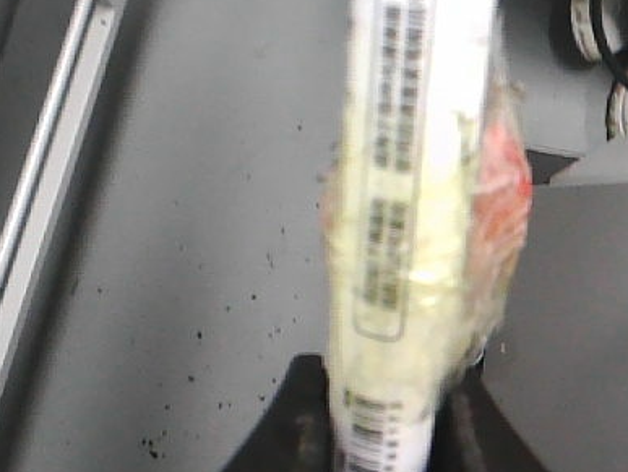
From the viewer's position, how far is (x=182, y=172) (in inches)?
42.88

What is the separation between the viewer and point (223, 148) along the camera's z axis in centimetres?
109.1

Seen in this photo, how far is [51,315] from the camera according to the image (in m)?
1.072

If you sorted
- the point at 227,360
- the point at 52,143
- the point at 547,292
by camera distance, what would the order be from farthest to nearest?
the point at 227,360
the point at 547,292
the point at 52,143

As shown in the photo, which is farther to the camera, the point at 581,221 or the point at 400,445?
the point at 581,221

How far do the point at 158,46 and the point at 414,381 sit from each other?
1.080 metres

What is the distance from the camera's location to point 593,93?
1.077 metres

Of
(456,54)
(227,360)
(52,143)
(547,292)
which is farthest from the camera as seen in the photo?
(227,360)

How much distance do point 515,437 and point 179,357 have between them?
99.7cm

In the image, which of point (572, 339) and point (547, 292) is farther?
point (547, 292)

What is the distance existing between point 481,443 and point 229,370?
3.231 feet

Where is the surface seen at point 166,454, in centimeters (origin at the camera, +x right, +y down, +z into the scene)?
(-18.2, 27.2, 104.4)

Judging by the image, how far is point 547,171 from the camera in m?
0.938

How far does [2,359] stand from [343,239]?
0.624m

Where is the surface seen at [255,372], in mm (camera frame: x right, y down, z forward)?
(-74, 174, 1053)

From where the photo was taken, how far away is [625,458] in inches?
22.76

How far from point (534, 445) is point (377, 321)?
687mm

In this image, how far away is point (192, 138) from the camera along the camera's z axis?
1094 millimetres

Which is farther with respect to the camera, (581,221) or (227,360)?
(227,360)

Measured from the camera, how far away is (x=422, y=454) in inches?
3.94

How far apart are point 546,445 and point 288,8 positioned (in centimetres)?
69.0

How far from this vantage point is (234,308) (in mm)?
1064

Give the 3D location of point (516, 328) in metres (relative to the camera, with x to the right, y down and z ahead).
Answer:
(0.206, 0.094, 0.806)
